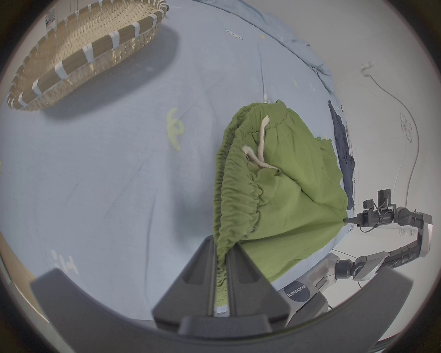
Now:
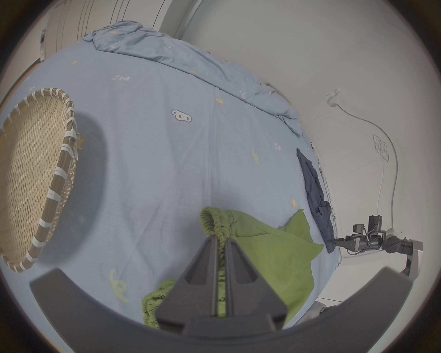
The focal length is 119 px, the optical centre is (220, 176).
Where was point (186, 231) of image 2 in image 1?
[247, 99]
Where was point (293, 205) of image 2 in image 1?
[324, 137]
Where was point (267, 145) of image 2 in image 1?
[303, 81]
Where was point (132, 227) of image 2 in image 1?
[202, 80]
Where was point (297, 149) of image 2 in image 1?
[329, 100]
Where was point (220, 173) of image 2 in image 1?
[269, 76]
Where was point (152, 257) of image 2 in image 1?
[217, 106]
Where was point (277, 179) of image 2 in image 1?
[312, 108]
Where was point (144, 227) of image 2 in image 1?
[213, 83]
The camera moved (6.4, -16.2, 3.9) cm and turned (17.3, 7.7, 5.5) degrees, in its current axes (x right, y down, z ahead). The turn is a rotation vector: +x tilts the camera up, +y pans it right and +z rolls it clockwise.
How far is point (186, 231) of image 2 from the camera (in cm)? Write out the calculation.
Same point in image 1: (247, 99)
Lens distortion: too large to triangulate
Depth by eye ≈ 17.5 cm
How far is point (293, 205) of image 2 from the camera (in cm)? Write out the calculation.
Same point in image 1: (324, 137)
Lens distortion: too large to triangulate
Depth by eye ≈ 37.3 cm
